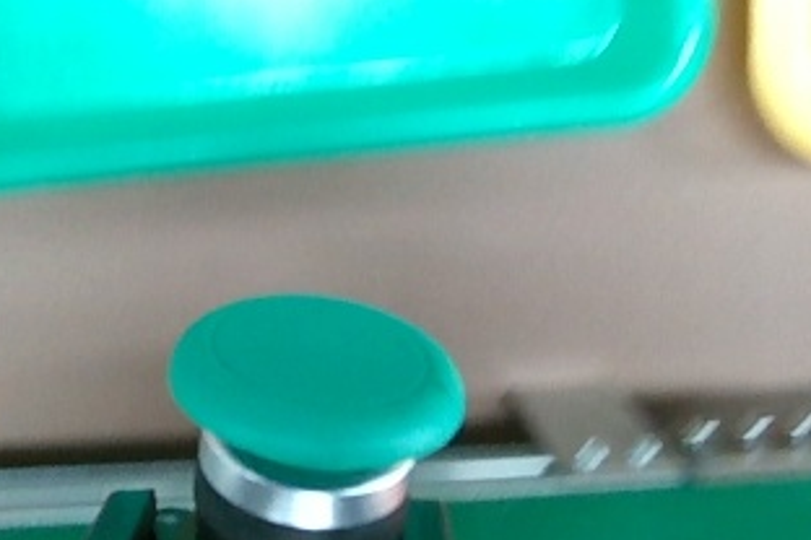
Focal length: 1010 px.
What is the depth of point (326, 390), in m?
0.13
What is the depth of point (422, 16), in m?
0.31
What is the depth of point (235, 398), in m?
0.13
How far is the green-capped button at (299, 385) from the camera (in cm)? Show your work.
Real span ≈ 3.8 cm
Edge pixels: (172, 385), (461, 385)
Span in pixels = 461 − 172 = 289 px
Distance = focal length × real span / span in pixels = 1010 × 3.8 / 289 = 13.3 cm
